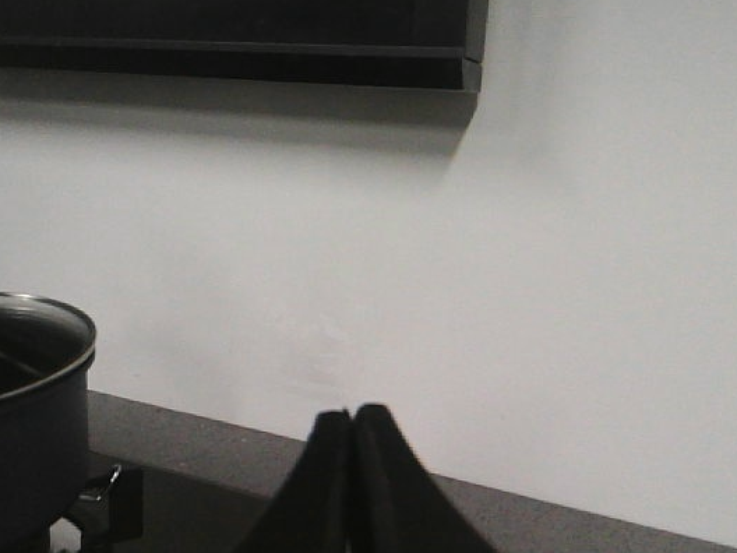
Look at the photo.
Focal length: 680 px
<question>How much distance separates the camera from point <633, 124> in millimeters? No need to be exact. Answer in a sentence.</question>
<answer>The estimated depth of point <633, 124> from the camera is 472 millimeters.</answer>
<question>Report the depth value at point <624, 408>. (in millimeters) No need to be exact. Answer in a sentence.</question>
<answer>As far as I can tell, point <624, 408> is 512 millimeters from the camera.</answer>
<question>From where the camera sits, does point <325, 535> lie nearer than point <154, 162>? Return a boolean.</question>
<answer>true</answer>
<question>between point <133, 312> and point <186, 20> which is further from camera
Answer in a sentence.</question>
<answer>Between point <133, 312> and point <186, 20>, the greater distance from the camera belongs to point <133, 312>.</answer>
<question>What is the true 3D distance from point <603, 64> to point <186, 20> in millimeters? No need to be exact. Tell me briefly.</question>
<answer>distance from point <603, 64> to point <186, 20> is roughly 318 millimeters</answer>
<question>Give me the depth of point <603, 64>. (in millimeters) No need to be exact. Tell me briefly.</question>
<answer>Point <603, 64> lies at roughly 471 millimeters from the camera.</answer>
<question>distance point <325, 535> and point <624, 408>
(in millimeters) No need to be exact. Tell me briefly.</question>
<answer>Point <325, 535> and point <624, 408> are 488 millimeters apart.</answer>
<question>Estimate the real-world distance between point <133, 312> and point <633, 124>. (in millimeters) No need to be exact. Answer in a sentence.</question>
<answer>The real-world distance between point <133, 312> and point <633, 124> is approximately 468 millimeters.</answer>
